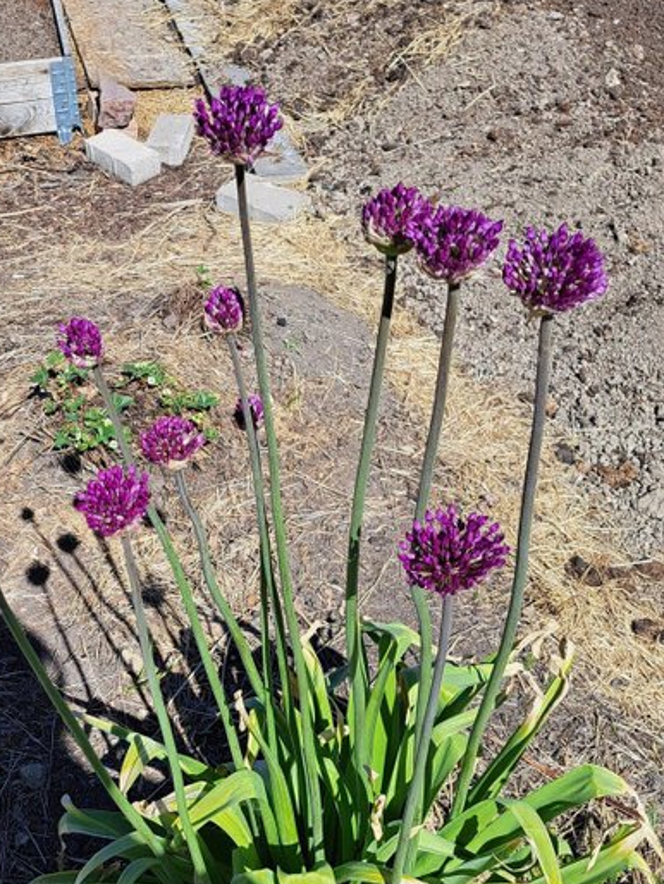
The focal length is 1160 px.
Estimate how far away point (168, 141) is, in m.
5.422
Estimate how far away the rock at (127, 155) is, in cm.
532.4
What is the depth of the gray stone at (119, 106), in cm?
562.5
